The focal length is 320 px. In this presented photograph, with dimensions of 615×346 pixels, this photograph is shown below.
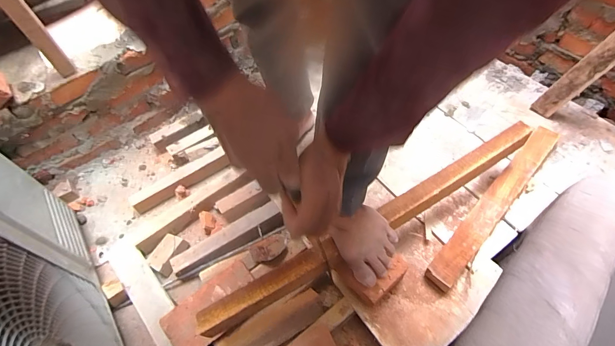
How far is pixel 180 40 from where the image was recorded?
0.232m

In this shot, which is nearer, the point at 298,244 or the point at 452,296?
the point at 452,296

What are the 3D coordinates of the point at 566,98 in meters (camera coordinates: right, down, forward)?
(0.650, -0.188, 0.796)

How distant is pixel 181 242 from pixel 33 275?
0.977 ft

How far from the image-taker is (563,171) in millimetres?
776

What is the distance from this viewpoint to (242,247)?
2.483 feet

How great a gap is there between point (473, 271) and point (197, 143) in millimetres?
779

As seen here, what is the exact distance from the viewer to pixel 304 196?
325 mm

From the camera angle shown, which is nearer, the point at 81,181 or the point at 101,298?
the point at 101,298

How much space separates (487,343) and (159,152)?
1.007 m

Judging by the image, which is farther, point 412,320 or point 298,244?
point 298,244

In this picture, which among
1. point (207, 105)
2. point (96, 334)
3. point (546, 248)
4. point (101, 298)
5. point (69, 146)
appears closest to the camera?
point (546, 248)

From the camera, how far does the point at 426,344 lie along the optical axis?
59.5 centimetres

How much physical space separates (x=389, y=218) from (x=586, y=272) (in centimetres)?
39.3

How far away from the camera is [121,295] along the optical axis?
0.718m

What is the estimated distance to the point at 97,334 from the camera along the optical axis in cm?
58.9

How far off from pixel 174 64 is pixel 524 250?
0.940ft

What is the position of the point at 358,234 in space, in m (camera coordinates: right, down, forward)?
(0.087, 0.105, 0.548)

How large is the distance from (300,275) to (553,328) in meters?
0.412

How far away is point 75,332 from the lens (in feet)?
1.745

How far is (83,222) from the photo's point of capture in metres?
0.861

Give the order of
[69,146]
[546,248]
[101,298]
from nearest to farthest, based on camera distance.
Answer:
[546,248], [101,298], [69,146]

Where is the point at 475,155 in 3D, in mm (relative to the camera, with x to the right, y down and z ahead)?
(338, -34, 638)
